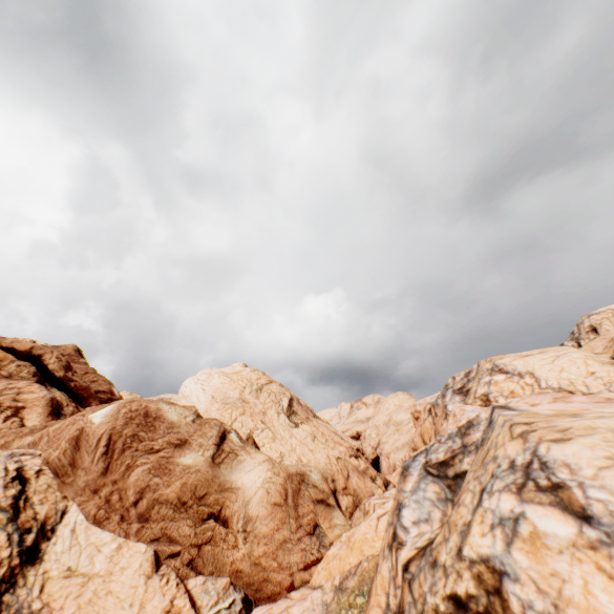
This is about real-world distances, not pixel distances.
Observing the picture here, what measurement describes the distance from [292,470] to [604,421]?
65.8 feet

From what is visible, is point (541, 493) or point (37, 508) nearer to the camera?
point (541, 493)

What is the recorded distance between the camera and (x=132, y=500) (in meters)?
18.6

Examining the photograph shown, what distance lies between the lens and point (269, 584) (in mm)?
18359

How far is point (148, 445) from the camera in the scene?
20.8 meters

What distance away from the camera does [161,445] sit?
21140 millimetres

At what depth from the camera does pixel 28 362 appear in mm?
35030

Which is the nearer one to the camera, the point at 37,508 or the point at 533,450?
the point at 533,450

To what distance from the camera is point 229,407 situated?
30853mm

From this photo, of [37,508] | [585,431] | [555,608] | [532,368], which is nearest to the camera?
[555,608]

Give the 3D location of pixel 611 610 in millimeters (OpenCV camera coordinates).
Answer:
(3767, 3775, 4240)

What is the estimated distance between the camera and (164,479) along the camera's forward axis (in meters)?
19.5

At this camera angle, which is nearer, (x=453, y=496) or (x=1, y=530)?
(x=453, y=496)

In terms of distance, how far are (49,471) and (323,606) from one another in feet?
54.1

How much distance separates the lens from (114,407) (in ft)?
71.3

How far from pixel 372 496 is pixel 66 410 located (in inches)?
1172

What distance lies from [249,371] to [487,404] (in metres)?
21.6

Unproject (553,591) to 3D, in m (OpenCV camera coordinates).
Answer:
(3.43, 3.98, 4.75)

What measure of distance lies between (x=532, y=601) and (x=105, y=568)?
19568mm

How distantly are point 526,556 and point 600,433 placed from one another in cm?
260

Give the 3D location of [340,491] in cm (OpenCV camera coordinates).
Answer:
(250, 1405, 2546)

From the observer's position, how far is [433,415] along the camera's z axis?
162 ft

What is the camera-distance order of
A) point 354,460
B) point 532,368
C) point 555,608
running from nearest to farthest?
1. point 555,608
2. point 532,368
3. point 354,460
